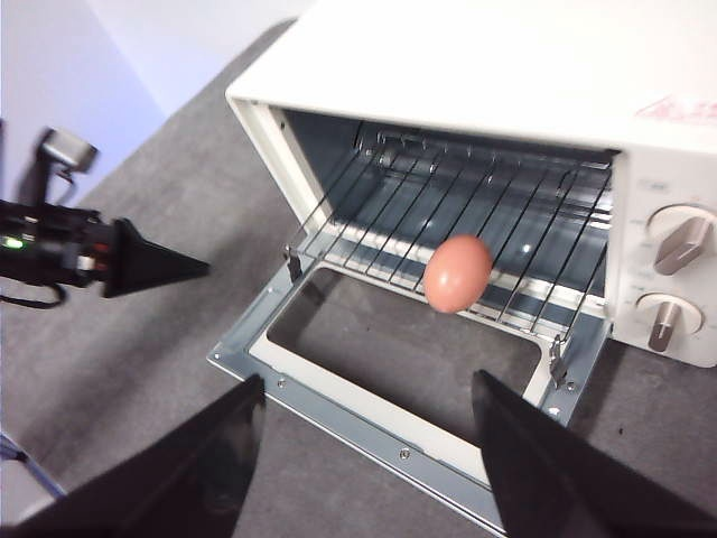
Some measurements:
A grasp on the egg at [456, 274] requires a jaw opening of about 0.044m.
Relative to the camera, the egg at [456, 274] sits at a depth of 0.354m.
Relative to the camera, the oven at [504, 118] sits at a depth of 0.275m.
